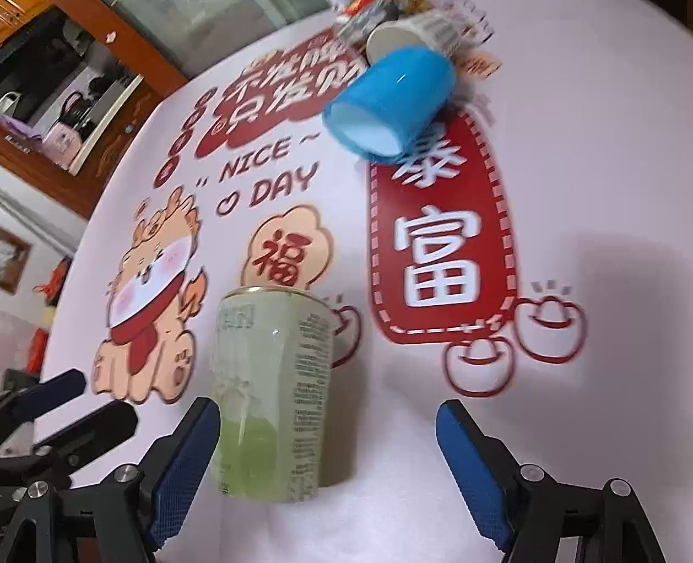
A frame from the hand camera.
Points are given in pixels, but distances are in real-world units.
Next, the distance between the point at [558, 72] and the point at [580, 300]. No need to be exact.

0.24 metres

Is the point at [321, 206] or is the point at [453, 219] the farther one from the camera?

the point at [321, 206]

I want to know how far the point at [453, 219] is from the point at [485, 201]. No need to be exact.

0.03 metres

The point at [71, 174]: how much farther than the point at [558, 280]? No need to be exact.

0.85 metres

